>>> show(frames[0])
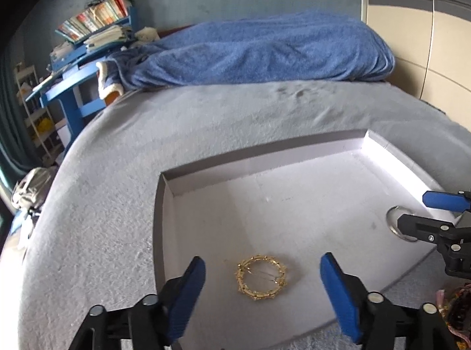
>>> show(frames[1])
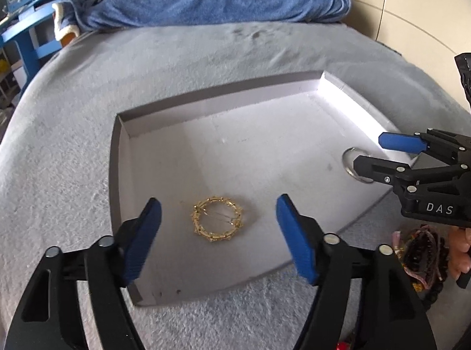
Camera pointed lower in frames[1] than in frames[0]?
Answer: yes
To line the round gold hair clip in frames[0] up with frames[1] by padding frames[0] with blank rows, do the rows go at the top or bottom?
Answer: bottom
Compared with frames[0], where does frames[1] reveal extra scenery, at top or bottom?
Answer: bottom
